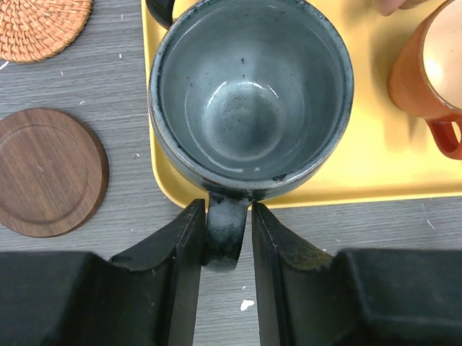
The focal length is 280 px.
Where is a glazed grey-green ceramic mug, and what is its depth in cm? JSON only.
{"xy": [250, 84], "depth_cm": 14.1}
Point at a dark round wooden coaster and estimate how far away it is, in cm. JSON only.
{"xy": [53, 161], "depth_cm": 19.3}
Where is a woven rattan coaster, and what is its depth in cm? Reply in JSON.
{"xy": [37, 28], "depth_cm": 19.0}
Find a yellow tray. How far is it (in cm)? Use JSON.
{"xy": [385, 158], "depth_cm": 19.6}
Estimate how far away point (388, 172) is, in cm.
19.6
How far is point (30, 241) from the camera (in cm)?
20.1
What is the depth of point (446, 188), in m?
0.191
